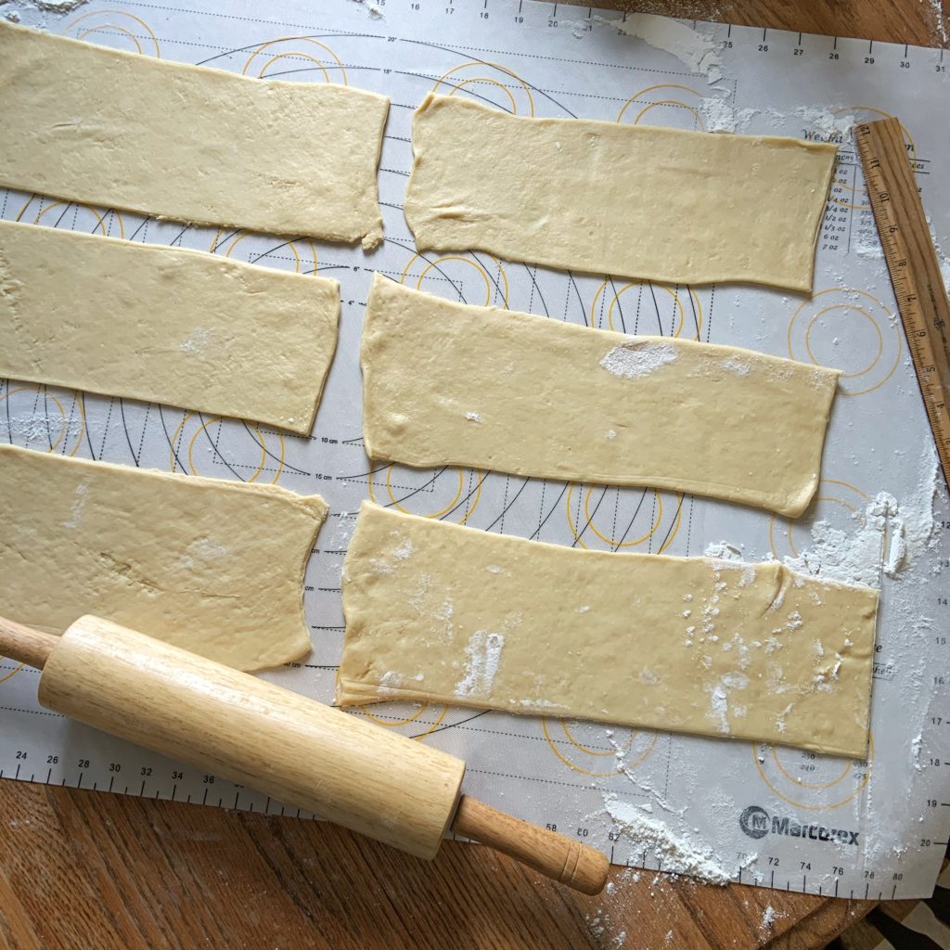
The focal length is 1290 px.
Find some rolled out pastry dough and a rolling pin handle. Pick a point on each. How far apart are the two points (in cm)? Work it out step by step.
Rolled out pastry dough: pixel (606, 635), depth ≈ 84.3 cm
Rolling pin handle: pixel (532, 844), depth ≈ 77.4 cm
Gap across the image ≈ 12.8 cm
Depth gap = 84.3 - 77.4 = 6.9 cm
Straight-line distance = sqrt(gap across the image^2 + depth gap^2) = sqrt(12.8^2 + 6.9^2) = 14.5 cm
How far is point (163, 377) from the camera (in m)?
0.86
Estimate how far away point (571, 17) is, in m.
0.92
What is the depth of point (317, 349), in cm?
87.1
